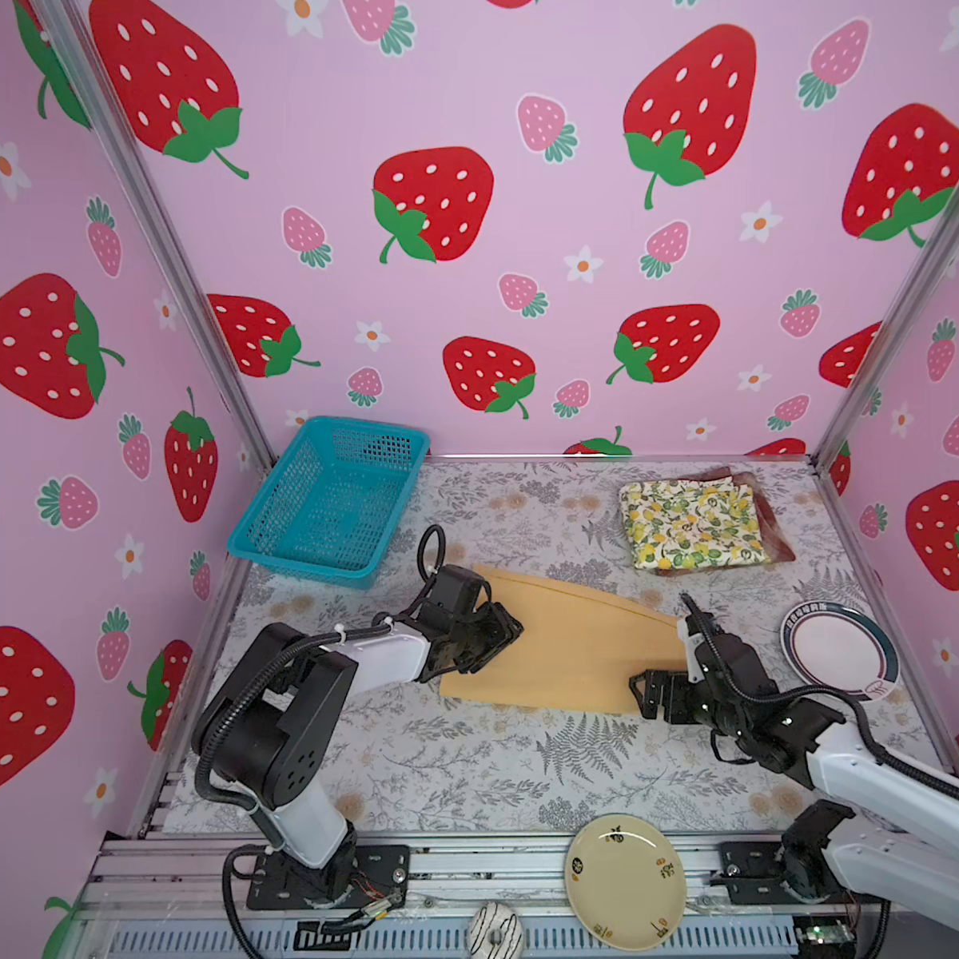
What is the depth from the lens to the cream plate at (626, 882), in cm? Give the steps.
Opposite edges: (564, 882), (687, 882)
Actual span ≈ 15.7 cm
Span in pixels = 687 - 564 = 123 px
Focal length ≈ 580 px
Depth = focal length × actual span / span in pixels = 580 × 15.7 / 123 = 74.0 cm
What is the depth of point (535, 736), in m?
0.872
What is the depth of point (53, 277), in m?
0.699
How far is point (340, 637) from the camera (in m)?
0.547
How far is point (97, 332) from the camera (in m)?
0.774
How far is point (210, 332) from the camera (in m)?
1.009
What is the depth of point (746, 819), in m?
0.801
